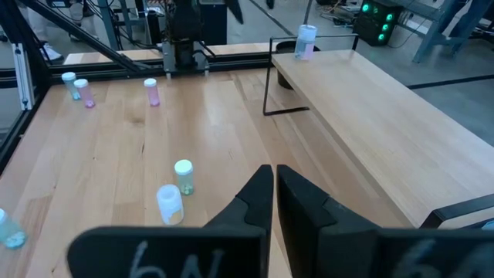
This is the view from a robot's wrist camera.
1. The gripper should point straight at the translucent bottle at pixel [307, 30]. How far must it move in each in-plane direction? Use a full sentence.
To aim the arm at the translucent bottle at pixel [307, 30], jog it 4.0 inches right and 3.2 inches up.
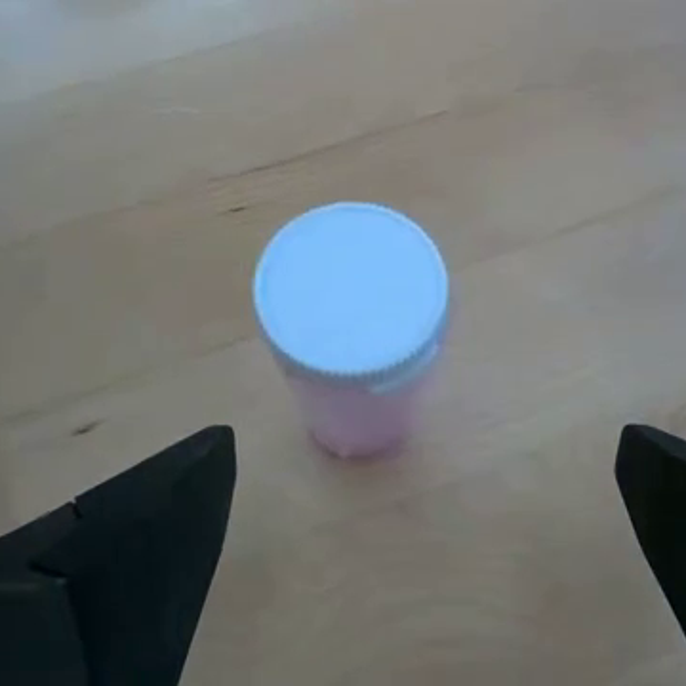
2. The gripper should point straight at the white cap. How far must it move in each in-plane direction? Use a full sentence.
To aim the arm at the white cap, jog it 0.4 inches left and 1.4 inches up.
